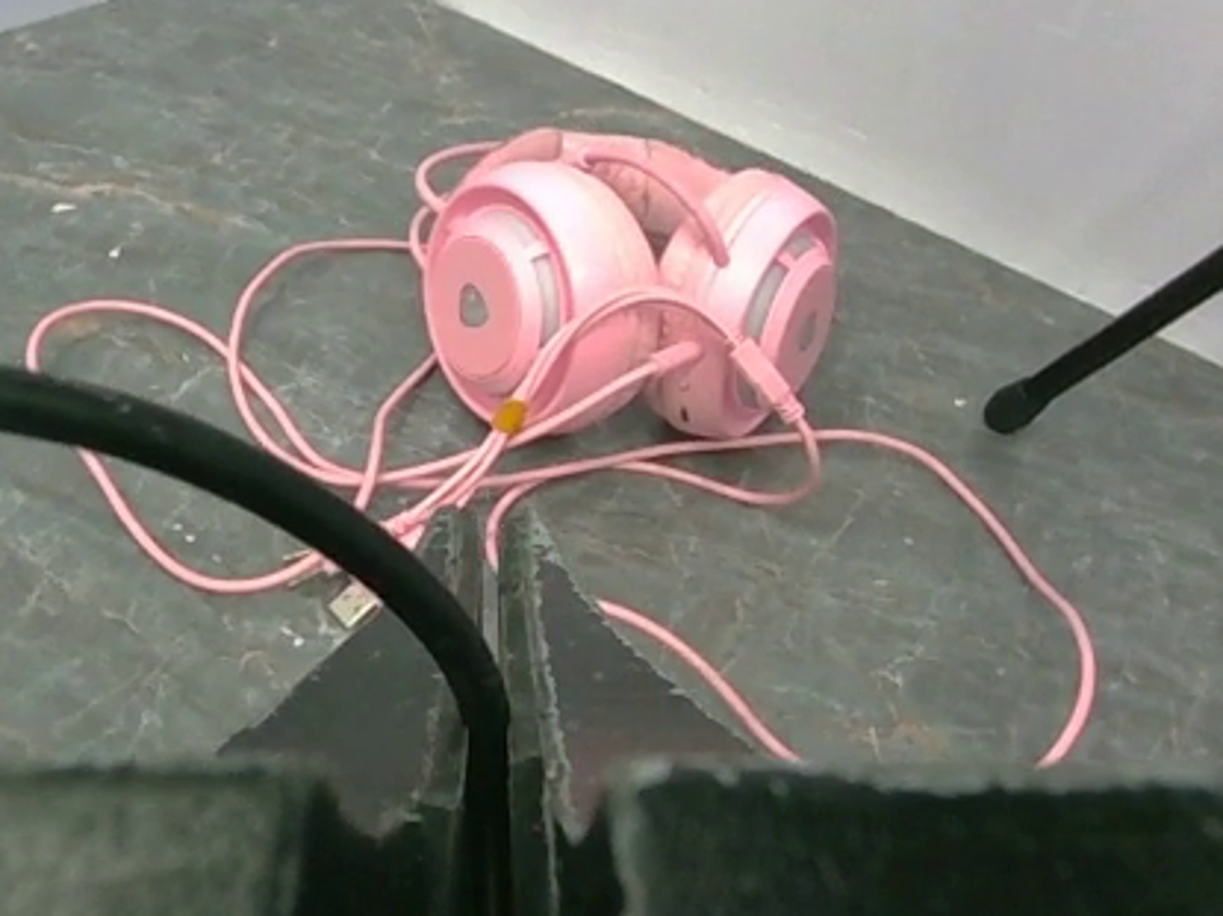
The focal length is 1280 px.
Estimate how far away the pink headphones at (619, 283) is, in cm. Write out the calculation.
Physical span ≈ 15.8 cm
Edge pixels: (421, 275), (836, 292)
Span in the image = √((836 − 421)² + (292 − 275)²) = 415 px
Distance = focal length × physical span / span in the image = 1280 × 15.8 / 415 = 48.7 cm
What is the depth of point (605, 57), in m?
0.778
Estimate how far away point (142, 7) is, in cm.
78.4
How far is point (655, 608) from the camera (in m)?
0.445
